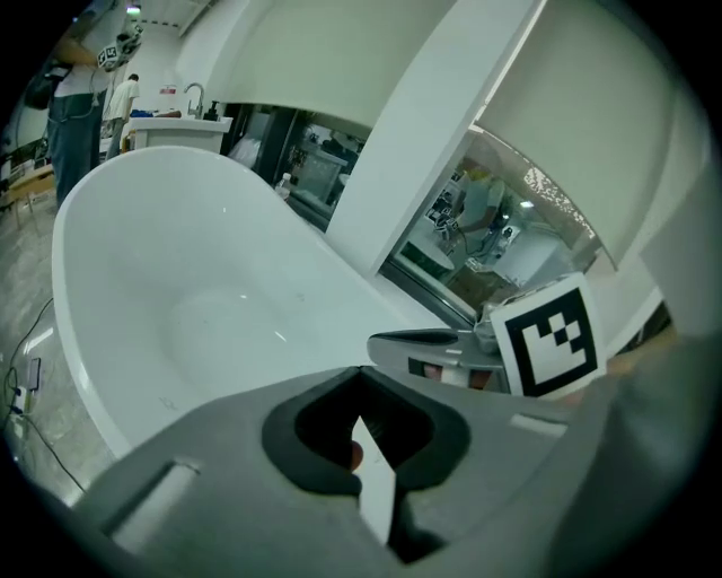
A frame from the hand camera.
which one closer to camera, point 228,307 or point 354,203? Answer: point 354,203
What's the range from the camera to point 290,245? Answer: around 57.1 cm
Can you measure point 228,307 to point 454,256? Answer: around 115.6 cm
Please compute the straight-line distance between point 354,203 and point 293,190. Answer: around 95.1 cm
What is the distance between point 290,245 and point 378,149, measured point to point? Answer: around 42.2 cm
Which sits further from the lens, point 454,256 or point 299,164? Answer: point 299,164
